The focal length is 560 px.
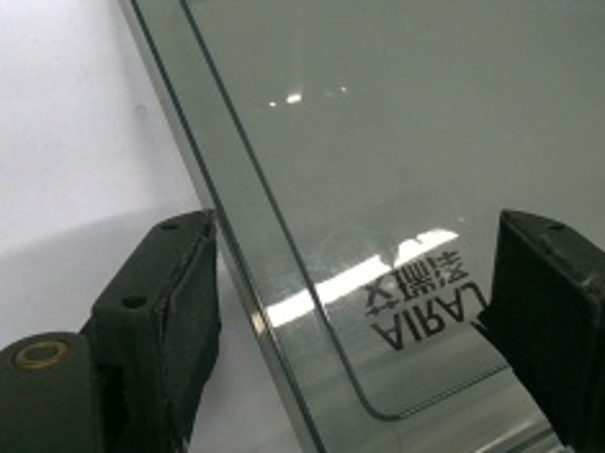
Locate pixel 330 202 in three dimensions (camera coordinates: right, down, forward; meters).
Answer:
(0.007, -0.006, 0.130)

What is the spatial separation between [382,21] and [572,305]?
104 millimetres

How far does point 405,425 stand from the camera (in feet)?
0.327

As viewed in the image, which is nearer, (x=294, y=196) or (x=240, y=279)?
(x=240, y=279)

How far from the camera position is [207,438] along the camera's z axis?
0.361 feet

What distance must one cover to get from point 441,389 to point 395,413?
0.011m

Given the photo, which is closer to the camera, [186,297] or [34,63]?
[186,297]

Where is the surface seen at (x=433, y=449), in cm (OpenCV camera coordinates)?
(2.4, 4.1, 10.0)

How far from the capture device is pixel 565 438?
0.078 metres

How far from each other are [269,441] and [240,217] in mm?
46

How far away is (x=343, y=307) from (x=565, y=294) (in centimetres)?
4.1

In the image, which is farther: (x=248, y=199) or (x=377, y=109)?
(x=377, y=109)

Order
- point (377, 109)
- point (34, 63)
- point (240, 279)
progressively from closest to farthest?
point (240, 279) < point (34, 63) < point (377, 109)

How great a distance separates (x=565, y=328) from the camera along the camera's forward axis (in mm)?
77

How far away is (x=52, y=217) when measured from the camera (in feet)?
0.376

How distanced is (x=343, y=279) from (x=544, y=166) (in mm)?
79

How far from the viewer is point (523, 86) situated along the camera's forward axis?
0.161m

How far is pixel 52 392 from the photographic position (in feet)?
0.204

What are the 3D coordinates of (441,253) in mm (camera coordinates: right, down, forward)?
(31, 6, 125)

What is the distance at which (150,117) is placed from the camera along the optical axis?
127 millimetres

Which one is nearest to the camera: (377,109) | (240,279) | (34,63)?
(240,279)

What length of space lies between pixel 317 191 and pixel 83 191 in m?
0.051

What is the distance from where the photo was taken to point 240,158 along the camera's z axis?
127 mm
